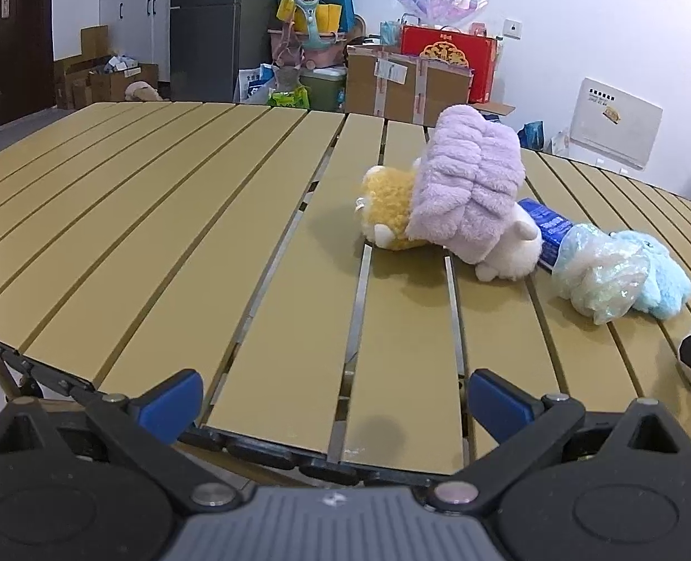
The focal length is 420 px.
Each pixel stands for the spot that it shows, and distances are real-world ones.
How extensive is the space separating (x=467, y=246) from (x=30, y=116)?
340.8cm

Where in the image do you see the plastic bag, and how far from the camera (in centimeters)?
(597, 275), 22.3 centimeters

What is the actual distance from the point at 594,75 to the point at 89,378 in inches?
83.05

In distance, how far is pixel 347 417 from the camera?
177 millimetres

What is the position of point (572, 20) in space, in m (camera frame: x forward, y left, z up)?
(1.429, -1.057, 1.187)

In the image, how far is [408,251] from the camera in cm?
29.2

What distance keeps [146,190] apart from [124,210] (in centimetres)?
4.0

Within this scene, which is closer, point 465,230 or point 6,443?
point 6,443

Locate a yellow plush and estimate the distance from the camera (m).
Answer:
(388,210), 0.258 m

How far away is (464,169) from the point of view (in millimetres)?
226

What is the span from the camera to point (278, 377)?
0.626 feet

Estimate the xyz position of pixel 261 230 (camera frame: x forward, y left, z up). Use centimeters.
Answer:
(29.8, 6.1, 3.6)

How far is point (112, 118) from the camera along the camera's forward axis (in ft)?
1.738

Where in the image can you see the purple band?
(466, 180)

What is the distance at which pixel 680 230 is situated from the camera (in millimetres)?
417

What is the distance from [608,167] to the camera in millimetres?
1637

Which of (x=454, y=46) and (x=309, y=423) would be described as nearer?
(x=309, y=423)

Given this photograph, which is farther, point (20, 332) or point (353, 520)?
point (20, 332)

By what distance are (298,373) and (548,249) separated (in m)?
0.212

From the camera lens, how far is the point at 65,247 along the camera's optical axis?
0.834 ft
